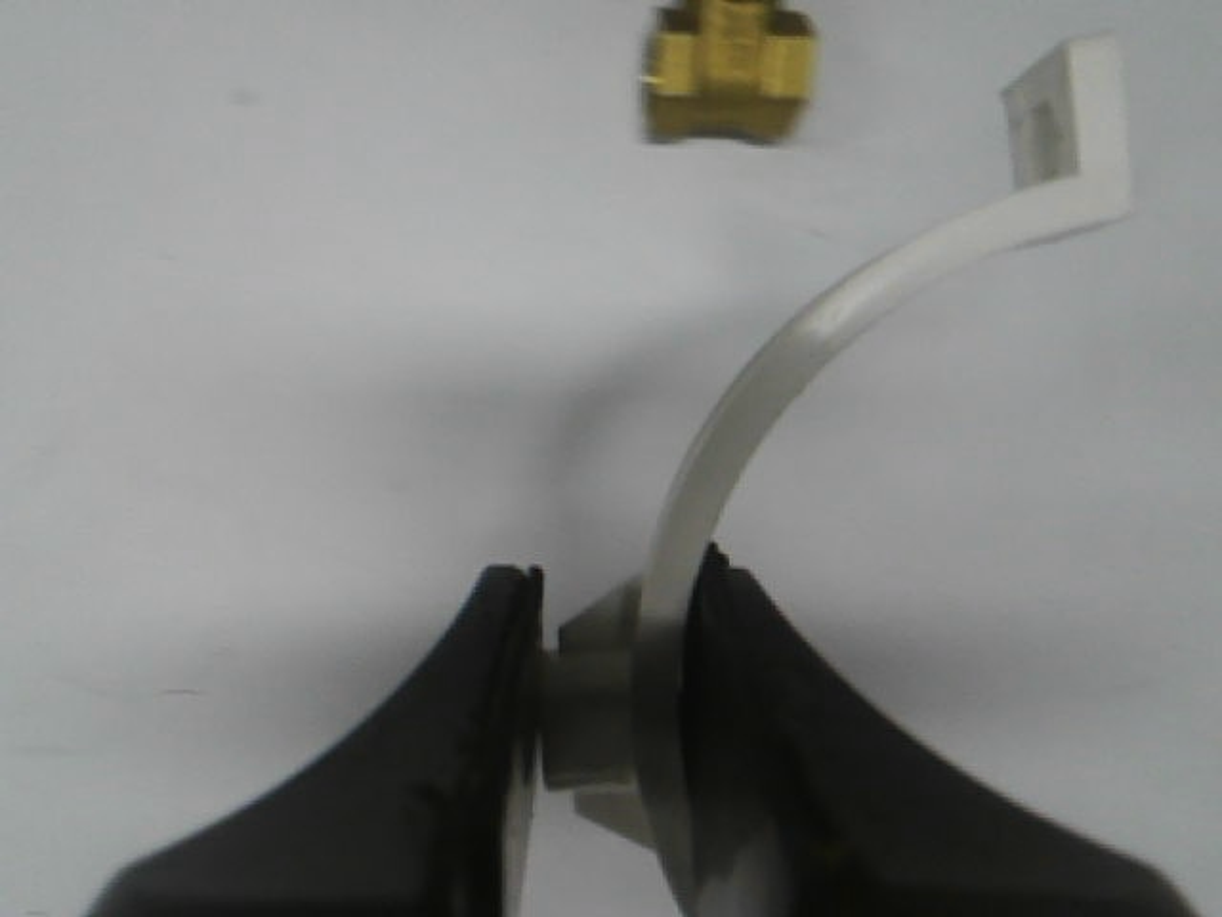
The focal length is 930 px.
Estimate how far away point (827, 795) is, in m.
0.07
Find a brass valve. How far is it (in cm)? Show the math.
Position in the image: (732, 62)
Edge pixels: (648, 70), (814, 70)
Size in pixels = 814 - 648 = 166 px
True size ~ 3.6 cm
Depth = focal length * true size / size in pixels = 930 * 3.6 / 166 = 20.2 cm
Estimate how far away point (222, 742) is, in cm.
20.4
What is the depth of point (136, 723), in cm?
20.2
